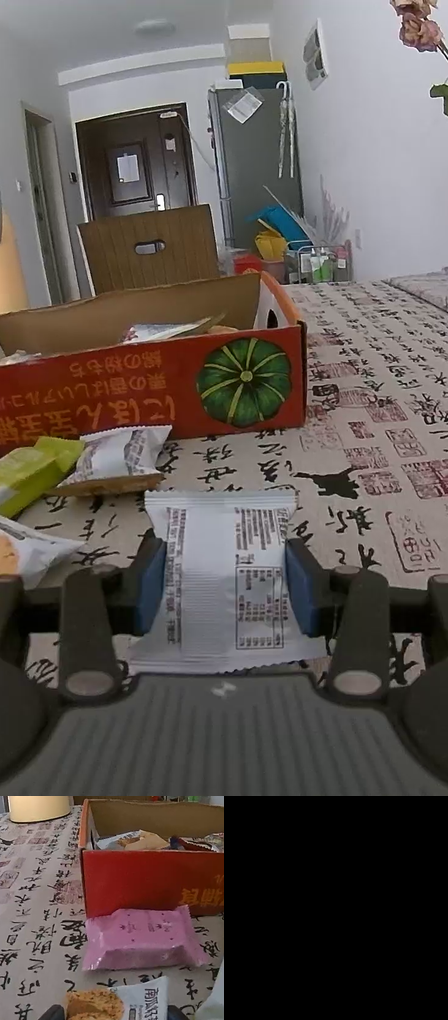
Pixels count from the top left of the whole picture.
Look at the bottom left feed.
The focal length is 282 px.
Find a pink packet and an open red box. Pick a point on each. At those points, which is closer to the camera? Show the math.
Pink packet: pixel (139, 940), depth: about 20.6 cm
Open red box: pixel (195, 883), depth: about 24.0 cm
Compare the depths: 20.6 < 24.0
Closer to the camera: pink packet
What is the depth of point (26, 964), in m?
0.22
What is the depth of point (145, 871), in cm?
22.9
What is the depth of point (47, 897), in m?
0.29
